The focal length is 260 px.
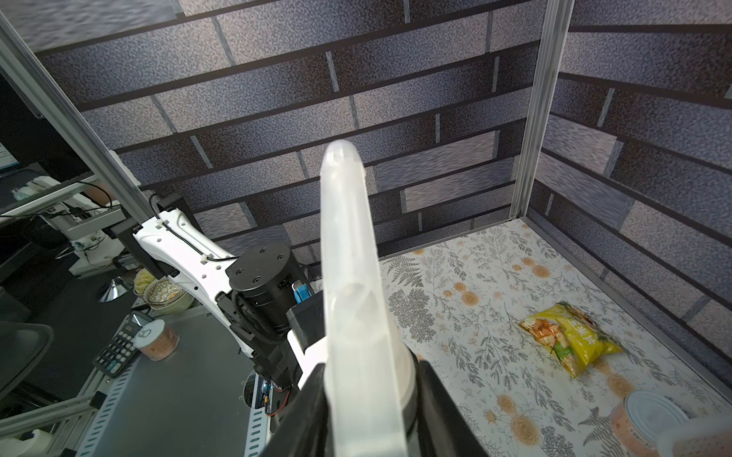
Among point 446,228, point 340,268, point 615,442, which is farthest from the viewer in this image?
point 446,228

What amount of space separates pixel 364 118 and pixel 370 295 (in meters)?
0.595

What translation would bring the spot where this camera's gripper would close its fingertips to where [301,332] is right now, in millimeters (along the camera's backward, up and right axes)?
(-55, -5, -41)

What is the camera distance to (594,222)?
0.625 meters

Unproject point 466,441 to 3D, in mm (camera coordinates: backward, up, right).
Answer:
(-62, -47, 23)

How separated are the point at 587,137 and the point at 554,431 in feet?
1.871

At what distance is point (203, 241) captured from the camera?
349mm

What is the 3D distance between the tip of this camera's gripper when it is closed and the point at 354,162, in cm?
7.6

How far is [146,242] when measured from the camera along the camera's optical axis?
34.8 cm

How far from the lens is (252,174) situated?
2.047 ft

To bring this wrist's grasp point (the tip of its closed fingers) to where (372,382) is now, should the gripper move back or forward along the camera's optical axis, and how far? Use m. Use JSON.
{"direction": "back", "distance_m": 0.027}

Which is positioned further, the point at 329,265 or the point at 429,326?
the point at 429,326

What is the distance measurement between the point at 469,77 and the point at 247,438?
87.6 cm

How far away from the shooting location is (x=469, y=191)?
0.801 meters

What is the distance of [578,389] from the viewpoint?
469 millimetres

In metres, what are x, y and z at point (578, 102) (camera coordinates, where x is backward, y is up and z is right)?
(-0.584, 0.274, 0.478)

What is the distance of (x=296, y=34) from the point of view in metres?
0.495

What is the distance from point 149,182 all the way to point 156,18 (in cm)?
31.2

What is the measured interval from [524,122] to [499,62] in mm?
183

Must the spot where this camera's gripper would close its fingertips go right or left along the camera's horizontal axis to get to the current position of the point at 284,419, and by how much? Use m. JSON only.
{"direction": "left", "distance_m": 0.023}

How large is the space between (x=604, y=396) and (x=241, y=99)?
873 mm

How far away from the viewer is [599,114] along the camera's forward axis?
1.799 ft

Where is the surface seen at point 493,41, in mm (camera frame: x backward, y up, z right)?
(-579, 400, 280)

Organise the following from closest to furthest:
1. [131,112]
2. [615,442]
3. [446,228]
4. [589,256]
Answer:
[615,442], [131,112], [589,256], [446,228]

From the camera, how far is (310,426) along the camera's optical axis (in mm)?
69

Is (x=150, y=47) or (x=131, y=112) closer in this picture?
(x=150, y=47)

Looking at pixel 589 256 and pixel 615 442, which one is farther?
pixel 589 256
